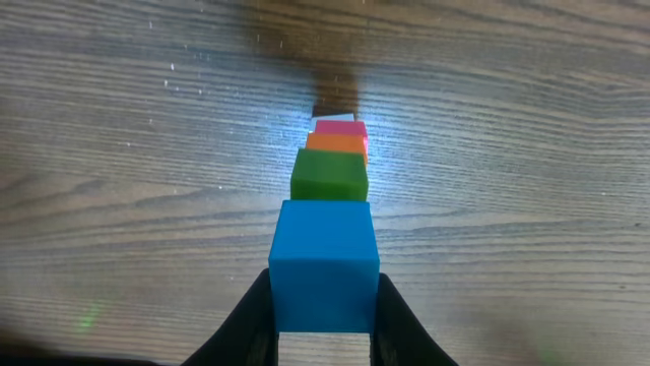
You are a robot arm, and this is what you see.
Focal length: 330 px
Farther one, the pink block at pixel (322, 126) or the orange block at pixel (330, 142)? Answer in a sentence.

Between the pink block at pixel (322, 126) and the orange block at pixel (330, 142), the greater distance from the camera belongs to the pink block.

